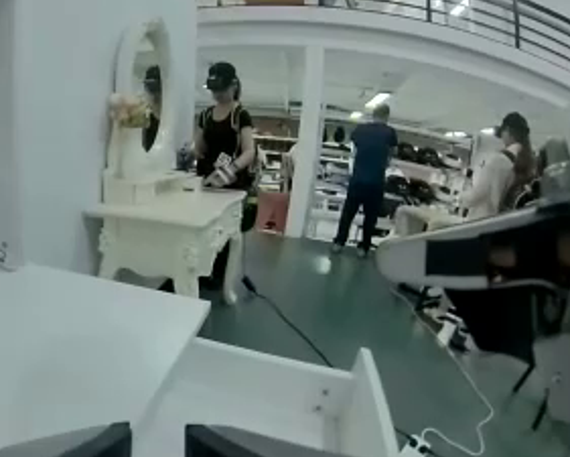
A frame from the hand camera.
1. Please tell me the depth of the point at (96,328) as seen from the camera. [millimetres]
309
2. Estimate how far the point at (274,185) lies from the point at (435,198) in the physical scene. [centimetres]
219.2
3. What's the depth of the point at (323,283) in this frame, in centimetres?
295.0
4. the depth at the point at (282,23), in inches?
149.1
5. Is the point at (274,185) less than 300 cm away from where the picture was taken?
no
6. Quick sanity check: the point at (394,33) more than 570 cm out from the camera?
no
